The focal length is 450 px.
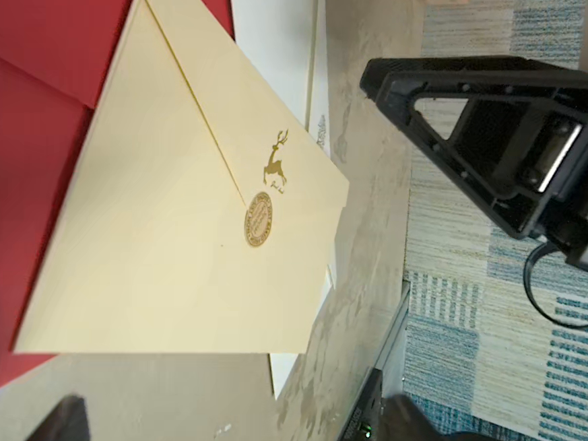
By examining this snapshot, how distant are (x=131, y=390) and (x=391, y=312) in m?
0.485

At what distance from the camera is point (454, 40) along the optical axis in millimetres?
626

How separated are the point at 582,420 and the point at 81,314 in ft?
2.473

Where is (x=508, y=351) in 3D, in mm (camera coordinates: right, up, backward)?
(297, -167, -711)

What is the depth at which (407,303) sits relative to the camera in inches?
29.20

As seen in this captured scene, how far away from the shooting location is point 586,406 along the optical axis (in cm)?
68.9

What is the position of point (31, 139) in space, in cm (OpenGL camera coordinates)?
(-6.3, 1.8, -10.0)

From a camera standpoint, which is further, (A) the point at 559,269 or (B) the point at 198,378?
(A) the point at 559,269

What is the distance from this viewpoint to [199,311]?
18.2 centimetres

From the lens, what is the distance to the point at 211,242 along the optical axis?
0.597ft

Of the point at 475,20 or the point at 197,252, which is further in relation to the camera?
the point at 475,20

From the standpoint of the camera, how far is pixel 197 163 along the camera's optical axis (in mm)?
164

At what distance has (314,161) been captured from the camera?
26.8 cm

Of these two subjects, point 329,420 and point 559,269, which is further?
point 559,269

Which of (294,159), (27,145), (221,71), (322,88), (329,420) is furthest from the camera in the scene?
(329,420)

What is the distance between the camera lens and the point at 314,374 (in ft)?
1.108

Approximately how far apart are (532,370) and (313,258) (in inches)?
21.61

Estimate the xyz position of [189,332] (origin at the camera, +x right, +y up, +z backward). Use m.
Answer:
(-0.042, -0.040, -0.178)

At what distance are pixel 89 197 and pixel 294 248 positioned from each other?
152 millimetres

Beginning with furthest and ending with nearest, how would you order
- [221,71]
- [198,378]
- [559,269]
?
[559,269] > [198,378] > [221,71]

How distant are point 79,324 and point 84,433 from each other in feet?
0.136

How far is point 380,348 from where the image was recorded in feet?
1.875

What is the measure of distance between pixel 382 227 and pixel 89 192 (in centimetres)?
39.5
